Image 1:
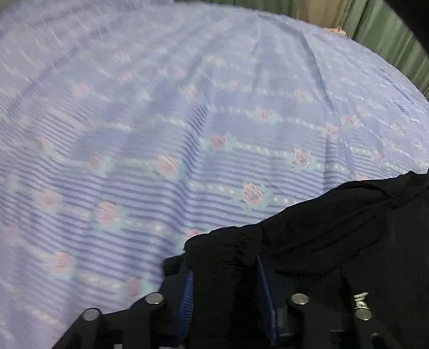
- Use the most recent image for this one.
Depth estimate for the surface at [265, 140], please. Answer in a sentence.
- Judging by eye, the surface at [265, 140] is 22cm from the camera.
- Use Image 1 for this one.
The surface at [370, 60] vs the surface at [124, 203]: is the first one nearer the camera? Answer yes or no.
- No
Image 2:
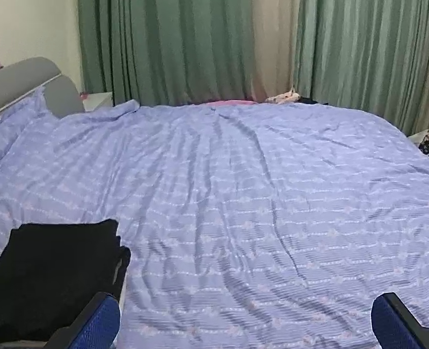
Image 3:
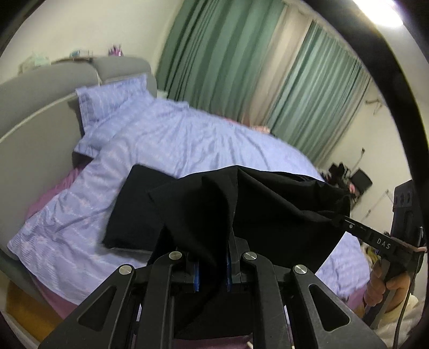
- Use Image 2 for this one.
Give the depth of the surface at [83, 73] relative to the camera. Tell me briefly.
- The surface at [83, 73] is at a depth of 238cm.
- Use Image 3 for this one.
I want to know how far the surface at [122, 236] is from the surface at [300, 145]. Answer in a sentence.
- Between the surface at [122, 236] and the surface at [300, 145], the distance is 296cm.
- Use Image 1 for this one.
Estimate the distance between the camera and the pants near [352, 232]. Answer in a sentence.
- Relative to the camera, the pants near [352, 232] sit at a depth of 14cm.
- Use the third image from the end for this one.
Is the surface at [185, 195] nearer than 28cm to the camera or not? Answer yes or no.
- Yes
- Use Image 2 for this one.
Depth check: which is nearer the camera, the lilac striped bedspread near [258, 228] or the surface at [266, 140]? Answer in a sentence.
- Of the two, the lilac striped bedspread near [258, 228] and the surface at [266, 140], the one nearest the camera is the lilac striped bedspread near [258, 228].
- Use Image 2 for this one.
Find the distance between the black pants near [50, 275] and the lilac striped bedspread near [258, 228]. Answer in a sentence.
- The estimated distance from the lilac striped bedspread near [258, 228] to the black pants near [50, 275] is 52cm.
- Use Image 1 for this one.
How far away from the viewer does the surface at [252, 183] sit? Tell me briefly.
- The surface at [252, 183] sits 19cm from the camera.
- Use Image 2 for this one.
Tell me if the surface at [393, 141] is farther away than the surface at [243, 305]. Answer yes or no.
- Yes
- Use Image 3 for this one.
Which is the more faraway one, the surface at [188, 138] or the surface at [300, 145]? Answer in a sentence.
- Of the pair the surface at [188, 138] and the surface at [300, 145], the one farther out is the surface at [300, 145].
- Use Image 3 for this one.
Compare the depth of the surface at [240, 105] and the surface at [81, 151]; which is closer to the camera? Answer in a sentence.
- Looking at the surface at [240, 105] and the surface at [81, 151], what sits nearer the lens is the surface at [81, 151].
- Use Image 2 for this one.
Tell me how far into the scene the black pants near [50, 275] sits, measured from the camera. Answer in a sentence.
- The distance from the camera to the black pants near [50, 275] is 51cm.
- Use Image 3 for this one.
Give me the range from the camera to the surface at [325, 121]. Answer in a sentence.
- The distance between the camera and the surface at [325, 121] comes out to 222cm.
